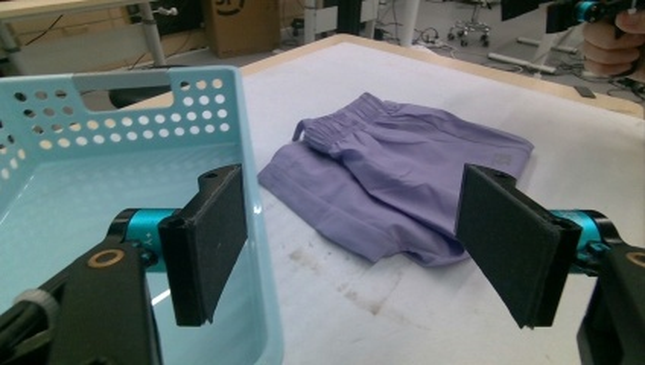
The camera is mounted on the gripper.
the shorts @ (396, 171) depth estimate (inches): 11
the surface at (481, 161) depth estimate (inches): 13
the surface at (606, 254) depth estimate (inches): 3
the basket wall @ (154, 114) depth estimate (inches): 13
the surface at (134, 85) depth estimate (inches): 12
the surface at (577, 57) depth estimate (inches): 106
